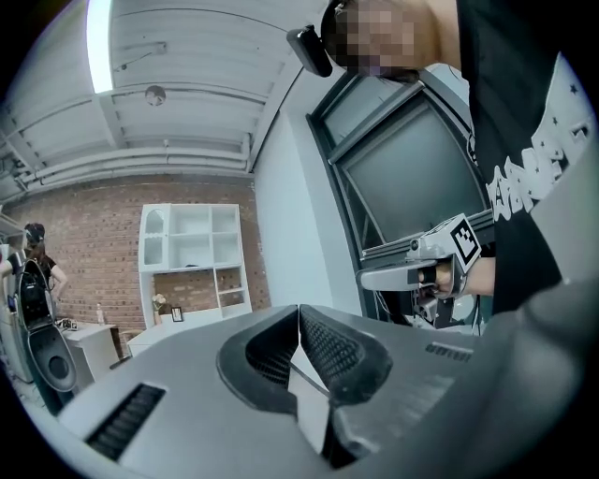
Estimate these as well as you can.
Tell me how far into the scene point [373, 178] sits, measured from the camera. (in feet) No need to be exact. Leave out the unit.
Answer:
3
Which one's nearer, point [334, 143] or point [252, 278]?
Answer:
point [334, 143]
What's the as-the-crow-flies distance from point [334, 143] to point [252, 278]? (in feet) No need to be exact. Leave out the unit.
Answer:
6
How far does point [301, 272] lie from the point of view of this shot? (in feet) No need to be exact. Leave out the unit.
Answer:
3
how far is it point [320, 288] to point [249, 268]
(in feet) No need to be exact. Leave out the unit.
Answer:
4
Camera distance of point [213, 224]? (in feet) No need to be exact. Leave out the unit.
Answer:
5
